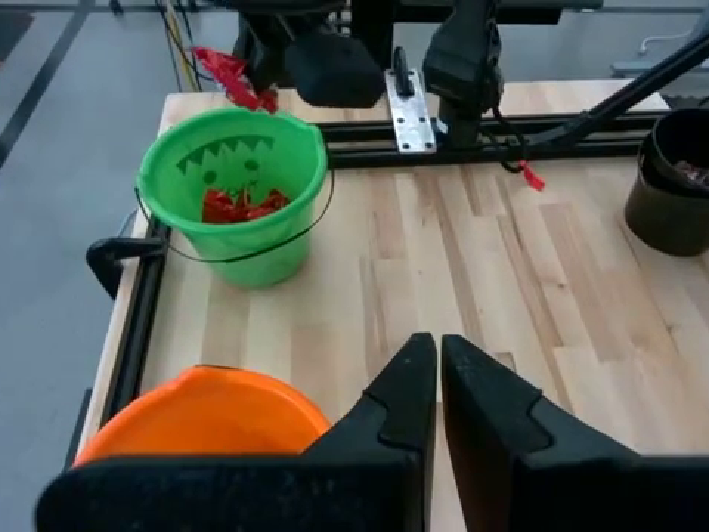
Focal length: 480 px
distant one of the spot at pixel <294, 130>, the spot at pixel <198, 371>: spot at pixel <294, 130>
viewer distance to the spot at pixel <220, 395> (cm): 33.5
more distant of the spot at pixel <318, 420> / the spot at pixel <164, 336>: spot at pixel <164, 336>
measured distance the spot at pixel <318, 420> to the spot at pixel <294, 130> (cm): 30.0
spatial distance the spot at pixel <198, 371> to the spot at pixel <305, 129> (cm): 26.1
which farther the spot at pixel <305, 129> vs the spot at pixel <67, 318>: spot at pixel <67, 318>
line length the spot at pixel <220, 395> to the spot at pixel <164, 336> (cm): 19.2
